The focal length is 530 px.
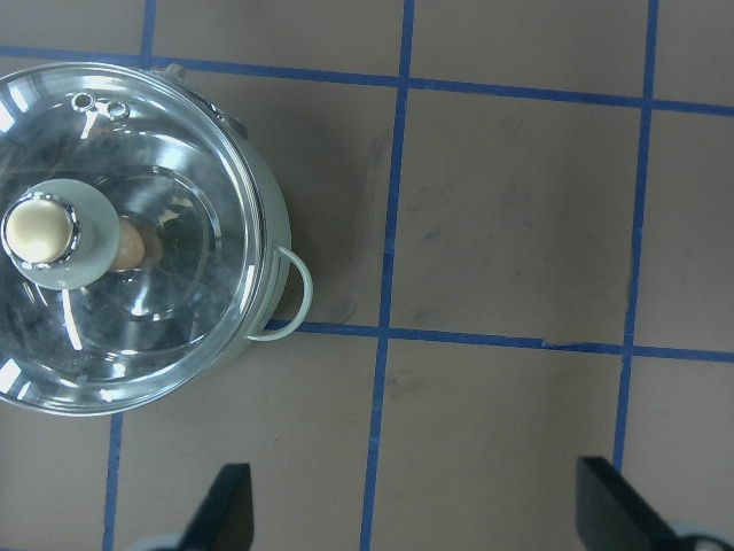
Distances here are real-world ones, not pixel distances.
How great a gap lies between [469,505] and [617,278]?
10.28 inches

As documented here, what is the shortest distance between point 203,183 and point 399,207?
7.03 inches

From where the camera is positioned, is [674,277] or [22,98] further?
[674,277]

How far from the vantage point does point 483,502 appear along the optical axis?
20.09 inches

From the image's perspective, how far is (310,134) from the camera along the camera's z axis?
0.499 metres

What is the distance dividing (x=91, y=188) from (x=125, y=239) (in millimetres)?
72

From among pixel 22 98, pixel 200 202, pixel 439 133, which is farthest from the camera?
pixel 439 133

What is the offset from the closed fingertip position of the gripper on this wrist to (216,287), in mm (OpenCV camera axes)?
(-141, -47, 279)

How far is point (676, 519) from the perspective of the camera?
0.516 meters

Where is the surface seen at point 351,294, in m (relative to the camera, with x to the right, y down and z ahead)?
(-0.021, 0.021, 0.503)

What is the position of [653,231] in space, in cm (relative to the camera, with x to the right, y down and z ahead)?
(26.9, -3.9, 51.0)

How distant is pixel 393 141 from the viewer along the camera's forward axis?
0.501 m

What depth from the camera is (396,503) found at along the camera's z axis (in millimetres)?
508

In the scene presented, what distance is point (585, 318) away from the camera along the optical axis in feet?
1.673

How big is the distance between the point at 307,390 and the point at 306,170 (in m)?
0.209

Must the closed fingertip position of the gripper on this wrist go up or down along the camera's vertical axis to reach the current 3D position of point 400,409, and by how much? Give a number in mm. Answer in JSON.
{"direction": "down", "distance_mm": 71}

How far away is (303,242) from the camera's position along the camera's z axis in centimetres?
50.1

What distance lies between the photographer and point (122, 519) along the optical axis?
50.1cm

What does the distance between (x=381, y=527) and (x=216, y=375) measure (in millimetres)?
215

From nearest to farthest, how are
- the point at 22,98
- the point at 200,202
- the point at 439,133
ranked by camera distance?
the point at 22,98
the point at 200,202
the point at 439,133

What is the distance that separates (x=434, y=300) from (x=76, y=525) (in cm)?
40.1

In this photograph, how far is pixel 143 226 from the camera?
446mm

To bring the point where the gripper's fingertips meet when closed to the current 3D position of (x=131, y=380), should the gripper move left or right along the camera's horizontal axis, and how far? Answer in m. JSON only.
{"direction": "left", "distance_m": 0.185}

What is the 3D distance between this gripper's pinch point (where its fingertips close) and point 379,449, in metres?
0.364

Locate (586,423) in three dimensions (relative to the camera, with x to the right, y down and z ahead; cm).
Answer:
(20.5, 14.6, 51.2)

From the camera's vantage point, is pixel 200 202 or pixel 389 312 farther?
pixel 389 312

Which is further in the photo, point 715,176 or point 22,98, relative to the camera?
point 715,176
